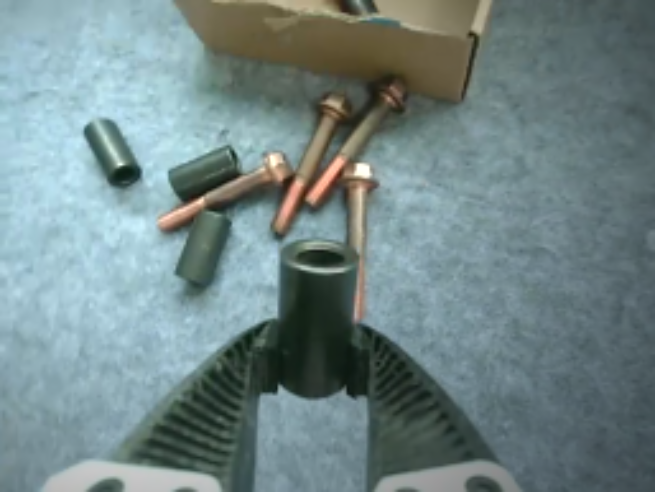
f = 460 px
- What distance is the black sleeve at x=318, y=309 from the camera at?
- Depth: 0.104 m.
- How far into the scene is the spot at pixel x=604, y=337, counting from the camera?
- 0.199 m.
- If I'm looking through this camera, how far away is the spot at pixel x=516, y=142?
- Approximately 0.227 m.
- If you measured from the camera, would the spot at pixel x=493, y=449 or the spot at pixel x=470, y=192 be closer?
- It's the spot at pixel x=493, y=449.
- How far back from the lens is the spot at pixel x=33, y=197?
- Around 0.260 m.
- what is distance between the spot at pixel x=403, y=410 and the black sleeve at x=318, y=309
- That's roughly 0.028 m.
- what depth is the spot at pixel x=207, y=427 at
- Around 0.085 m.
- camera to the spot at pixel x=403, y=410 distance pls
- Approximately 0.092 m.
